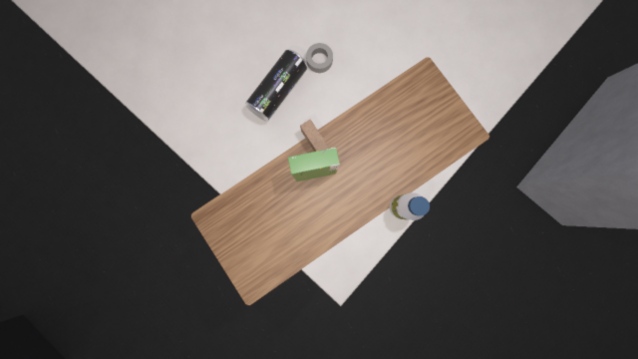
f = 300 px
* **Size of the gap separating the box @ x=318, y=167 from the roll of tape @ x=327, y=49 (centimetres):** 17.9cm
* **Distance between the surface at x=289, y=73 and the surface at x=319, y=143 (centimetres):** 14.1cm
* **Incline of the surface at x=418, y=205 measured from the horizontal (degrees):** 0°
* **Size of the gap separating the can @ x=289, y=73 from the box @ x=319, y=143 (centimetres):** 5.9cm
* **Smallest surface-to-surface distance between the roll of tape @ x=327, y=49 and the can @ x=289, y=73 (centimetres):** 0.7cm
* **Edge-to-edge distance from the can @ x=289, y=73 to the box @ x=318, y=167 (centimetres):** 10.0cm
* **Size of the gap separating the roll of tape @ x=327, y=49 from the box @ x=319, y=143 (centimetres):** 10.9cm
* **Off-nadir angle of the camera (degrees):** 6°
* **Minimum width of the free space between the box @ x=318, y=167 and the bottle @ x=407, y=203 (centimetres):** 11.7cm
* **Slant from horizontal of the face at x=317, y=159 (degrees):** 0°
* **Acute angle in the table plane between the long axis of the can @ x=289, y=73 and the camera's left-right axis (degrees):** 54°
